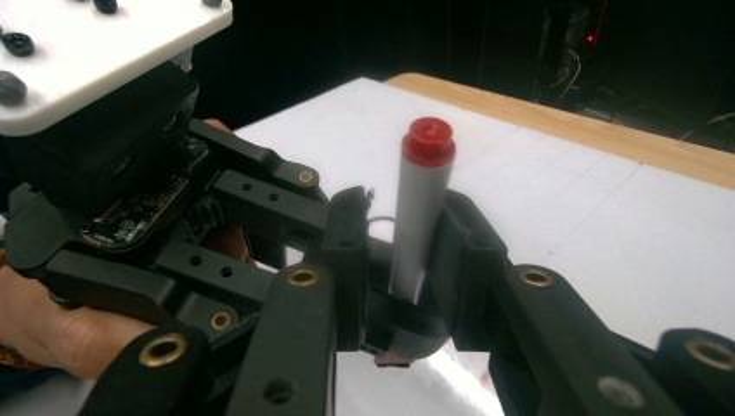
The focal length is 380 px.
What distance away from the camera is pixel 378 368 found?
0.687ft

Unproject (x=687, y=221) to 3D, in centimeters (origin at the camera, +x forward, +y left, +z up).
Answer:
(27.3, -23.4, -1.0)

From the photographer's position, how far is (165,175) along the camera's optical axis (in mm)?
125

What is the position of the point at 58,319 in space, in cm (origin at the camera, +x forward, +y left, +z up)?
(11.3, 9.3, -3.4)

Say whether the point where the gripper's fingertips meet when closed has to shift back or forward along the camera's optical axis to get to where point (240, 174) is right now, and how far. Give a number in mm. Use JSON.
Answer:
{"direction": "forward", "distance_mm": 25}

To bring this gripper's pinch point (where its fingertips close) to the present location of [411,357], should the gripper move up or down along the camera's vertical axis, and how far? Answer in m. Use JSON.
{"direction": "down", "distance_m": 0.039}

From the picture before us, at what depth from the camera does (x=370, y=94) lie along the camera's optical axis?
1.731 ft

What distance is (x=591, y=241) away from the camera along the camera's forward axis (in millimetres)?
268

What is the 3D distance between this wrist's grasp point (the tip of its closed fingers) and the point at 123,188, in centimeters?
8.3

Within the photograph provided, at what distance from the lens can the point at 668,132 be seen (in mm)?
1457

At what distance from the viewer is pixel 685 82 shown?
135.8cm

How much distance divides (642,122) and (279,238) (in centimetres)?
182.1

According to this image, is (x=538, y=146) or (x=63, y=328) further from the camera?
(x=538, y=146)

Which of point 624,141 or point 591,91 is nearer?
point 624,141

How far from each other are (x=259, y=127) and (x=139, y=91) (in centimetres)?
38.9

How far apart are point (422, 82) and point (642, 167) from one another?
1.120ft

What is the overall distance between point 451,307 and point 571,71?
186.5 centimetres

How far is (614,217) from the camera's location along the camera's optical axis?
0.285 metres

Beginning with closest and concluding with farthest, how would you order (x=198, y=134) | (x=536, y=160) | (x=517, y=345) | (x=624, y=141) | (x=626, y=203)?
(x=517, y=345)
(x=198, y=134)
(x=626, y=203)
(x=536, y=160)
(x=624, y=141)

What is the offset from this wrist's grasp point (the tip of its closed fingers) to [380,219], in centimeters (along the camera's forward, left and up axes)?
(19.4, -0.2, -0.3)

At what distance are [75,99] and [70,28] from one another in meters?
0.019

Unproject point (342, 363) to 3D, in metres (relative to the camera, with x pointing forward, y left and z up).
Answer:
(0.215, 0.014, -0.089)

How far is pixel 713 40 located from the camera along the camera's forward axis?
124.3 cm

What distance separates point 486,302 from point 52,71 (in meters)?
0.105

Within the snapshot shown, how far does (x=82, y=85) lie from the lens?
0.083 metres

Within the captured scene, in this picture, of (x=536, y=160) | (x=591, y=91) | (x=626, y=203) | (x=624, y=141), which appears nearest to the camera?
(x=626, y=203)

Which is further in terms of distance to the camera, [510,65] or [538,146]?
[510,65]
